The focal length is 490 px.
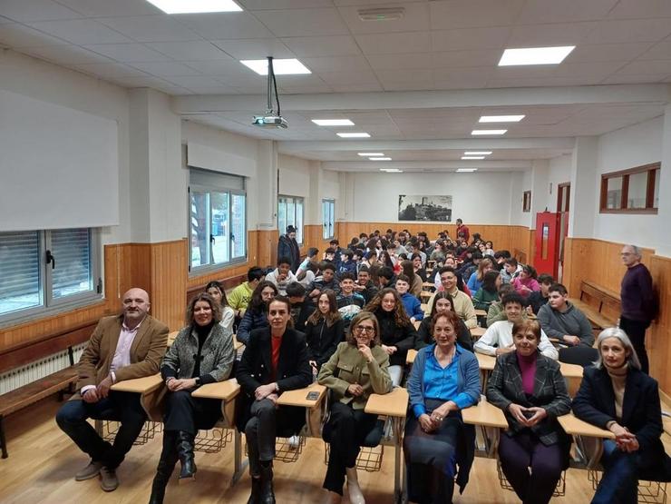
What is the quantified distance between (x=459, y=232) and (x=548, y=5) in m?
12.9

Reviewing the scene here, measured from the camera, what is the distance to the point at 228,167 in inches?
388

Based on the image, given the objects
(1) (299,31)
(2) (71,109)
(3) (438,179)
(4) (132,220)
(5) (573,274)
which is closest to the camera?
(1) (299,31)

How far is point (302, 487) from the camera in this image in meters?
3.79

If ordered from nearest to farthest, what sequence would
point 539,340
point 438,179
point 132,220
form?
point 539,340 → point 132,220 → point 438,179

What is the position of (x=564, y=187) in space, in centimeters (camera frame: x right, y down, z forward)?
(610, -172, 1310)

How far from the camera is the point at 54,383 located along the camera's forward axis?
476 centimetres

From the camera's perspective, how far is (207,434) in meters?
4.53

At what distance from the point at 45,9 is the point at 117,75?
2006mm

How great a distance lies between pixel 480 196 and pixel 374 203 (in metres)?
4.31

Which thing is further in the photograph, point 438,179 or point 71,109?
point 438,179

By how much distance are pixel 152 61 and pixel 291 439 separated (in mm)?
4156

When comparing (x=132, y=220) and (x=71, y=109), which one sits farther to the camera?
(x=132, y=220)

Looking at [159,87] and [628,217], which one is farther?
[628,217]

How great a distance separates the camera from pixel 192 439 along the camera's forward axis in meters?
3.61

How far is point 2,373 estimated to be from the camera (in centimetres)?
468

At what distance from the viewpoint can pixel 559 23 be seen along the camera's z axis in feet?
13.4

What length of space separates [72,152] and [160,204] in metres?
1.49

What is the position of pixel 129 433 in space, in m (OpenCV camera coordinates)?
(-1.58, 1.39, 3.76)

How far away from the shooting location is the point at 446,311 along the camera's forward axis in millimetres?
3723

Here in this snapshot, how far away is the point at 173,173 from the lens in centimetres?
724

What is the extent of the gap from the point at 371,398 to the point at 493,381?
88 centimetres

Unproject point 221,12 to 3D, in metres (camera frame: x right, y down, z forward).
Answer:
(-0.92, -1.93, 3.96)
